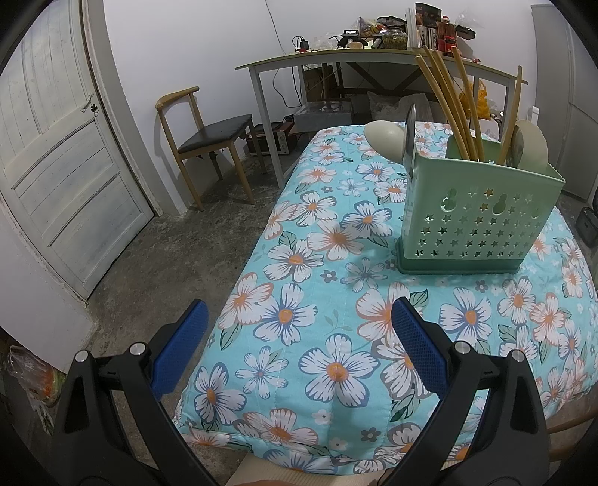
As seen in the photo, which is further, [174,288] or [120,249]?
[120,249]

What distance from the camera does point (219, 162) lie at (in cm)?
152.0

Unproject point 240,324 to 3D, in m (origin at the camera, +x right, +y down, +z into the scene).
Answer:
(-0.064, 0.093, 0.227)

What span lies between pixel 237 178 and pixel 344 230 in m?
1.381

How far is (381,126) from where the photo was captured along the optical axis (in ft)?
0.659

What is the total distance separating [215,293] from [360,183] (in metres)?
0.748

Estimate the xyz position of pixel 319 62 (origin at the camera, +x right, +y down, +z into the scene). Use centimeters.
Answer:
(7.6, -70.8, 72.9)

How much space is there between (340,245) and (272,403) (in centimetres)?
19.6

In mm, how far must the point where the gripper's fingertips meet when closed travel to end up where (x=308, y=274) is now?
131

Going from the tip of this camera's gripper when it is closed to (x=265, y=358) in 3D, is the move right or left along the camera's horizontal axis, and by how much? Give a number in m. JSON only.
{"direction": "left", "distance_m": 0.033}

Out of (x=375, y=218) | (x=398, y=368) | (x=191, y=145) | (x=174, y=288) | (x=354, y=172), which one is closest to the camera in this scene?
(x=398, y=368)

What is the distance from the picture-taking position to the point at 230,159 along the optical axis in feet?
5.270

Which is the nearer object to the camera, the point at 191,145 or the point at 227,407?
the point at 227,407

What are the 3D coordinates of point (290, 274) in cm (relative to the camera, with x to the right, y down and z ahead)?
(-1.1, 4.3, 26.4)

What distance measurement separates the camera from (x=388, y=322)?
20.4 centimetres

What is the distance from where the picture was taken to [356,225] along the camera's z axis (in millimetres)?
304

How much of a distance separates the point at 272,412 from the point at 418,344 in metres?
0.164

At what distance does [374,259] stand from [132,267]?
134.1 centimetres

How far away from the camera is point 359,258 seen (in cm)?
26.7

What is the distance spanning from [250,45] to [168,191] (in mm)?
1405

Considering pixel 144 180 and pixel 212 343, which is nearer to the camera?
pixel 212 343

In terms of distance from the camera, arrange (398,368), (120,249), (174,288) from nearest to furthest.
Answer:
(398,368) < (174,288) < (120,249)

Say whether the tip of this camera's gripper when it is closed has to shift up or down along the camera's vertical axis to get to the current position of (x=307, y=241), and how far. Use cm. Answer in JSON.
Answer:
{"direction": "up", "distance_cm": 3.0}

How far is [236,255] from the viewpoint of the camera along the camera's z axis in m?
1.006

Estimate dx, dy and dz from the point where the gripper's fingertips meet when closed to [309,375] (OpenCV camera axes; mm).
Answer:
(8, 89, 49)

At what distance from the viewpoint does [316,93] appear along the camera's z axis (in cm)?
144.3

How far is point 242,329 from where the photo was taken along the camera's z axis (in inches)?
8.78
